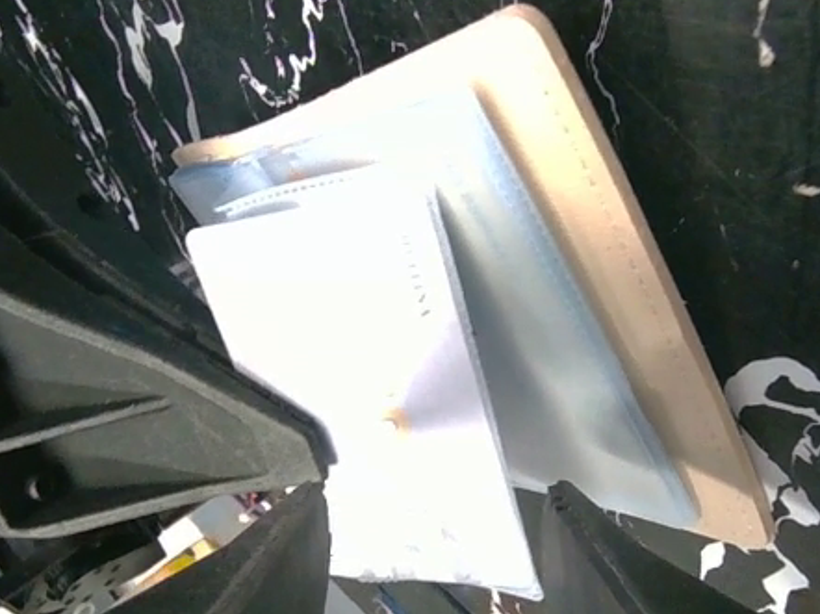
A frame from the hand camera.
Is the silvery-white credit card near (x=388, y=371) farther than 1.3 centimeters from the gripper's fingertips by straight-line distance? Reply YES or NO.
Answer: YES
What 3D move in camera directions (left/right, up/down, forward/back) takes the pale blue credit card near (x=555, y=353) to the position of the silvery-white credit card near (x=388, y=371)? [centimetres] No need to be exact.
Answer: 3 centimeters to the left, 0 centimeters down and 1 centimeter forward
